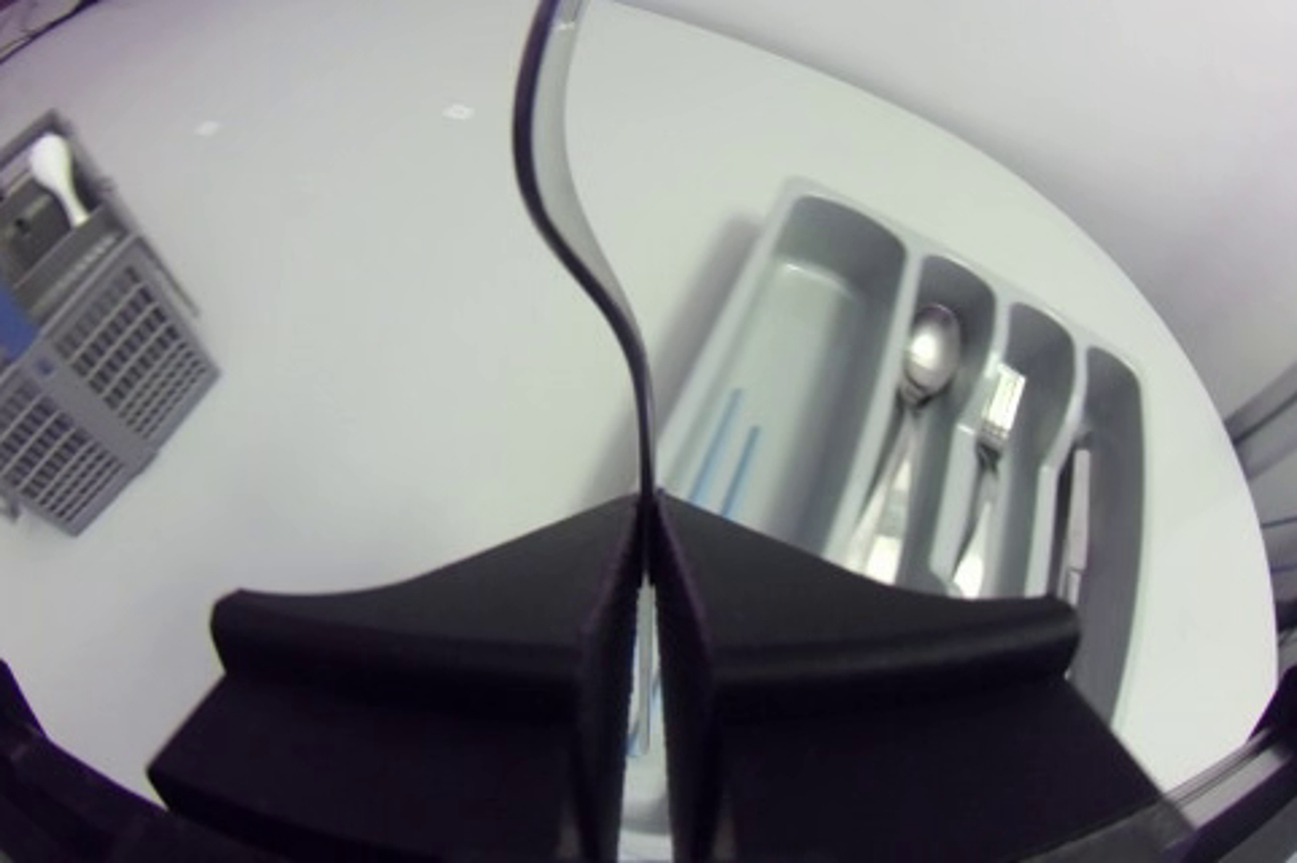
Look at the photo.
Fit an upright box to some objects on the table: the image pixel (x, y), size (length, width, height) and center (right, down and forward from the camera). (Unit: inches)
gray cutlery tray: [783, 422]; [11.7, 8.6, 2.3]; [6.7, 0.4, 12.1] in

